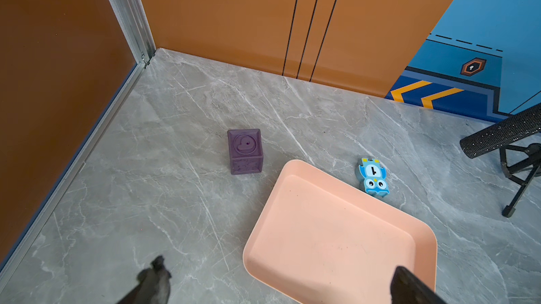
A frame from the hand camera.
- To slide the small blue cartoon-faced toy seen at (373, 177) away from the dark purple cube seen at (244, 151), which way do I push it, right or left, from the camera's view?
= right
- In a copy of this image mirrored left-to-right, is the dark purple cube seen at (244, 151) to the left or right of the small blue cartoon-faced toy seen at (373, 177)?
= right
